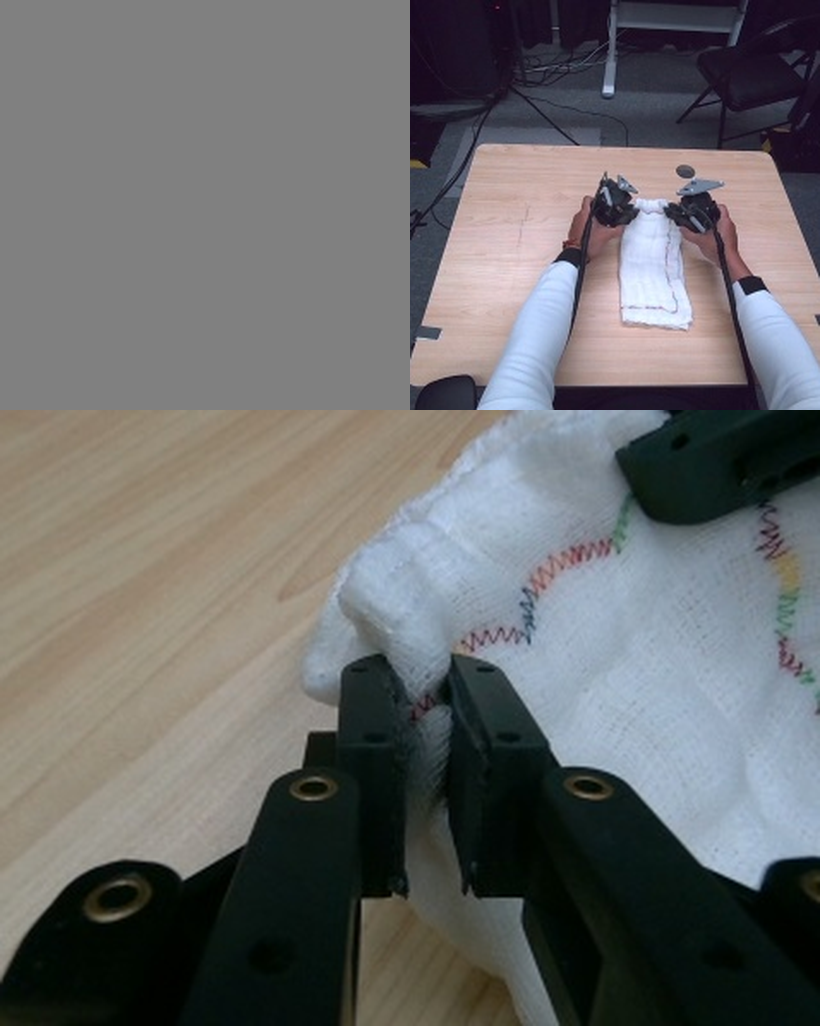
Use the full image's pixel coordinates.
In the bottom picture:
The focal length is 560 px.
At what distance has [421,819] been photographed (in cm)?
9.2

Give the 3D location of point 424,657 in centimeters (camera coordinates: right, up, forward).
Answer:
(0.2, 1.0, 8.9)

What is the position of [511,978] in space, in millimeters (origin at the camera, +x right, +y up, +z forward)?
(16, -41, 89)

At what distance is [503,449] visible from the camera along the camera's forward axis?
0.359ft

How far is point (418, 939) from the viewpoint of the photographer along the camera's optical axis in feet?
0.403

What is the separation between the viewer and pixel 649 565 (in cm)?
11.0

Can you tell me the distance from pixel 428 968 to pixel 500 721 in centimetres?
7.1

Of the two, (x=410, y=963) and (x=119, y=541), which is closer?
(x=410, y=963)

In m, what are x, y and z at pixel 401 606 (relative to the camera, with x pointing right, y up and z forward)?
(-0.002, 0.018, 0.088)

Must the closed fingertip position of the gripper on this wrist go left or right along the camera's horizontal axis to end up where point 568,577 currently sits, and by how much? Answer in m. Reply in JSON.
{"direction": "right", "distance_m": 0.026}

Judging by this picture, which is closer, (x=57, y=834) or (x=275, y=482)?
(x=57, y=834)

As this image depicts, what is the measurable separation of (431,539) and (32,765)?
11.6cm

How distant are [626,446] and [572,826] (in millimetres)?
78

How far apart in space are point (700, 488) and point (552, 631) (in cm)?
3.5

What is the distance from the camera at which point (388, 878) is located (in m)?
0.074

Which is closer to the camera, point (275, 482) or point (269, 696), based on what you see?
point (269, 696)

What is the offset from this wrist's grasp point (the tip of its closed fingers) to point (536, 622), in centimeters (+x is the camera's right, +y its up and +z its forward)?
(2.0, 2.4, -0.9)

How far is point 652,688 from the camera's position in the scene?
108mm

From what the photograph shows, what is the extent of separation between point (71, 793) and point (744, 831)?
0.149m

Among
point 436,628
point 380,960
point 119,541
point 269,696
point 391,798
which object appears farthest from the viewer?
point 119,541

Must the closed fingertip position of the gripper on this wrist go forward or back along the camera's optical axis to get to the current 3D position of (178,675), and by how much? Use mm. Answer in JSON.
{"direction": "forward", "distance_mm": 37}

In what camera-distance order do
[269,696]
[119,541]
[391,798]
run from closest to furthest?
1. [391,798]
2. [269,696]
3. [119,541]

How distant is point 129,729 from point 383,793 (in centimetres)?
10.0

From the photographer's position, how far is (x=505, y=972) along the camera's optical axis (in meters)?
0.090

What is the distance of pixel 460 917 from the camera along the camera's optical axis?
0.091 m

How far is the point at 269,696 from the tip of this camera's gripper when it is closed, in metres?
0.056

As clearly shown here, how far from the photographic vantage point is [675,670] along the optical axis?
0.363 feet
